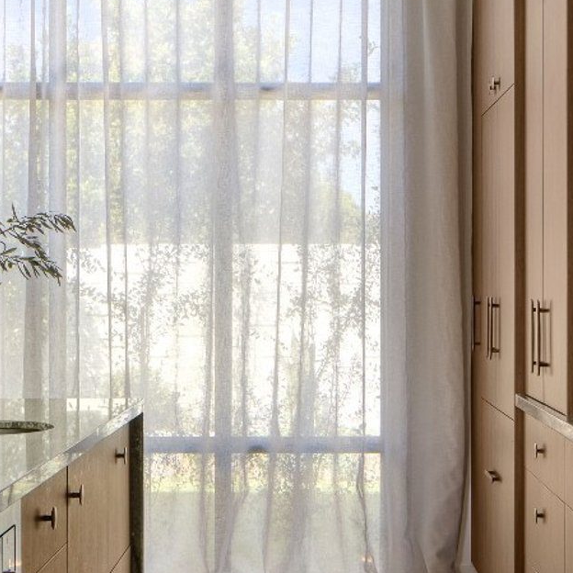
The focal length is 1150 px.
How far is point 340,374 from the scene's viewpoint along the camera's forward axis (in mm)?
4551

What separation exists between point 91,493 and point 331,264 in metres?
1.86

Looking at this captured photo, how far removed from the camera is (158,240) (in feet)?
15.1

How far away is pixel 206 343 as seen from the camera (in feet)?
15.1

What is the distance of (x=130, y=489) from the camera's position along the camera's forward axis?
3577mm

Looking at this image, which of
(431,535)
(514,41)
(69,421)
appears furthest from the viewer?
(431,535)

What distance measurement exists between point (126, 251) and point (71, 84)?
0.69 m

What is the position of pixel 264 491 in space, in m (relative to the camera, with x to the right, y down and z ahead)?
(-0.08, 0.81, 4.60)

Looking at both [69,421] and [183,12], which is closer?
[69,421]

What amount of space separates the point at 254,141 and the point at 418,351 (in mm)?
1049

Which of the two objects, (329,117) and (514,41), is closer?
(514,41)

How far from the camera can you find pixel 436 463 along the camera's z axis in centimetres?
448

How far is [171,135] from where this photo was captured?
4.60 meters

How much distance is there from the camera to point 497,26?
396cm

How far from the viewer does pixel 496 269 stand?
13.1ft

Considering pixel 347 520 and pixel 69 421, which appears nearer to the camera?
pixel 69 421

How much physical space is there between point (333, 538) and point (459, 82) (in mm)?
1870

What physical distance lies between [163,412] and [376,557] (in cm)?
102

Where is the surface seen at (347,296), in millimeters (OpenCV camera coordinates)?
(244, 38, 4543)

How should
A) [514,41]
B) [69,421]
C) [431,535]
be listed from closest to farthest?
[69,421] < [514,41] < [431,535]

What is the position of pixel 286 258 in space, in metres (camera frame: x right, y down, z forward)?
(0.01, -0.11, 4.56)

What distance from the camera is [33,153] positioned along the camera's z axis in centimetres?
463

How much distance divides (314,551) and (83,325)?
1270mm
